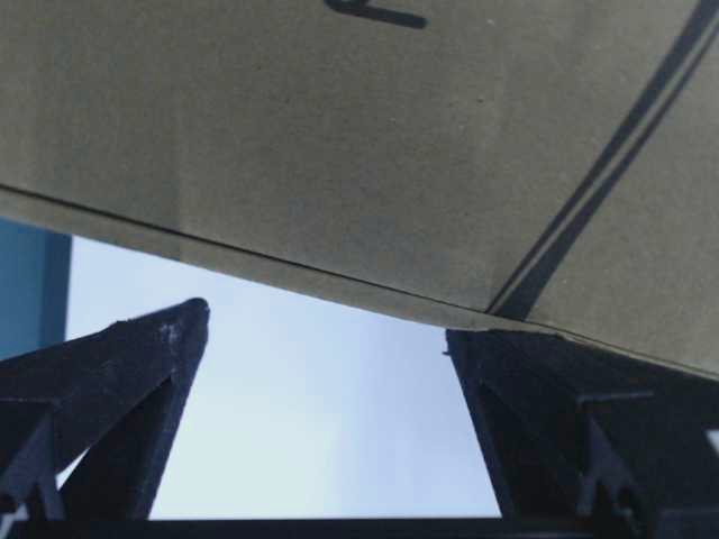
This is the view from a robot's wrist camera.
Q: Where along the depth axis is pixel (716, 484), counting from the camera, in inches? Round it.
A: 3 inches
